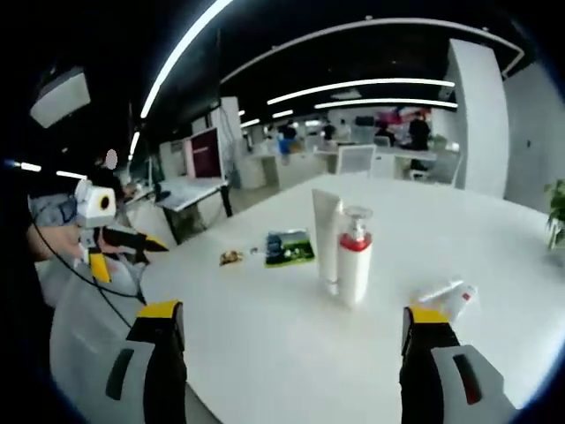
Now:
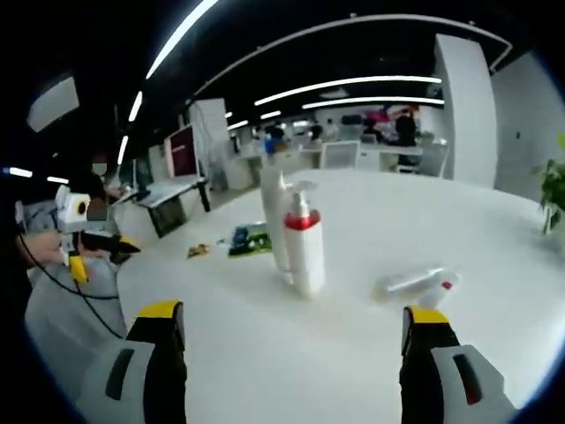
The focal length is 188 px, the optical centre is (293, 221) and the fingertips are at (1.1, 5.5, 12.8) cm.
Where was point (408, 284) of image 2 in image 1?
[434, 296]
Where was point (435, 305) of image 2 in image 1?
[456, 315]
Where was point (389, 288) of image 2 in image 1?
[420, 299]
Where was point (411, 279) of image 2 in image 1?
[437, 291]
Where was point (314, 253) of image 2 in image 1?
[363, 270]
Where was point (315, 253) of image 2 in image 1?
[364, 269]
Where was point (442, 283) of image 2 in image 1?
[462, 295]
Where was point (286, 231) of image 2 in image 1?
[340, 251]
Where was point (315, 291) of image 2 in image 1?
[357, 302]
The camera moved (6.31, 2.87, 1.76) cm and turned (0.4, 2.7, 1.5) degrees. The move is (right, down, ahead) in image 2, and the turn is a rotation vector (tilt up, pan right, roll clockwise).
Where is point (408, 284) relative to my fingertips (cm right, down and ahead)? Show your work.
Same point in image 1: (434, 296)
Lens distortion: too large to triangulate
Depth by eye ≈ 21.9 cm
Right of the camera ≈ 16.3 cm
Down from the camera ≈ 9.0 cm
Offset = (right, down, depth) − fingertips = (16.3, 9.0, 21.9) − (1.1, 5.5, 12.8) = (15.2, 3.5, 9.1) cm
Would the fingertips close on that exact spot? no
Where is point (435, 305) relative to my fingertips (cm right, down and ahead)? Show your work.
Same point in image 1: (456, 315)
Lens distortion: too large to triangulate
Depth by eye ≈ 18.1 cm
Right of the camera ≈ 19.4 cm
Down from the camera ≈ 11.4 cm
Offset = (right, down, depth) − fingertips = (19.4, 11.4, 18.1) − (1.1, 5.5, 12.8) = (18.3, 5.9, 5.3) cm
Would the fingertips close on that exact spot? no
